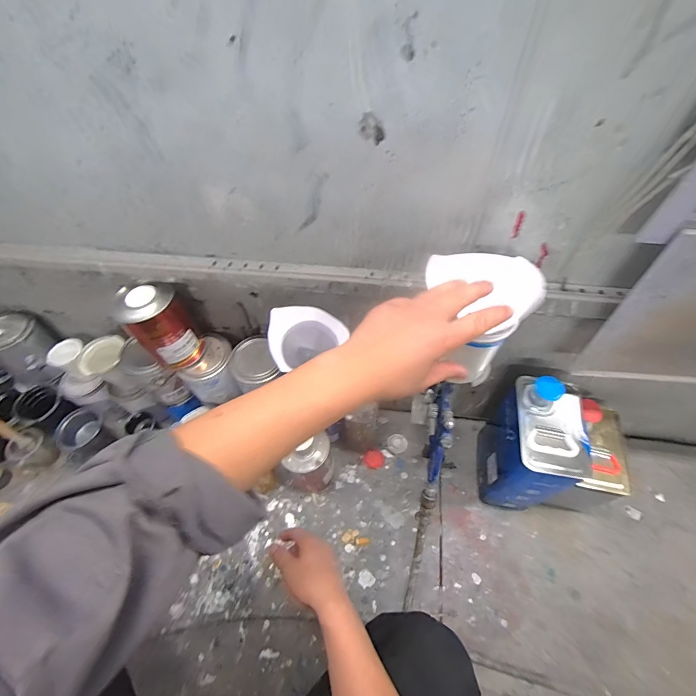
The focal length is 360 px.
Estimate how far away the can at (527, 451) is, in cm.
68.2
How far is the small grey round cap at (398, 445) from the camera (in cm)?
84.0
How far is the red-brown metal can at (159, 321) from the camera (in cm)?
63.5
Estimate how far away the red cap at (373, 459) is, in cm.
81.1
